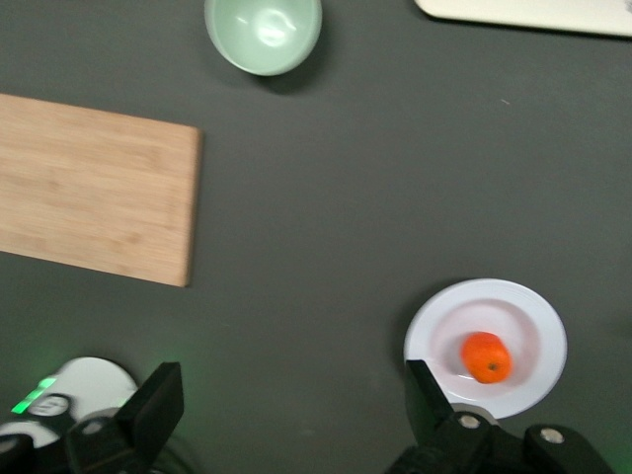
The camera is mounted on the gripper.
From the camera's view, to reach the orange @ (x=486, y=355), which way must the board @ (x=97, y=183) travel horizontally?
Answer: Right
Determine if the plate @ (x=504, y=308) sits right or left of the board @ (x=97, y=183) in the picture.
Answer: Right
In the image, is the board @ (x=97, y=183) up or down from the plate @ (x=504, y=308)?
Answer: Up
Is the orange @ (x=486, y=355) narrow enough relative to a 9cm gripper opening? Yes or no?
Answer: Yes
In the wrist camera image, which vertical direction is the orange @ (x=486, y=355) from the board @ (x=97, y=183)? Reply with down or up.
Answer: Down
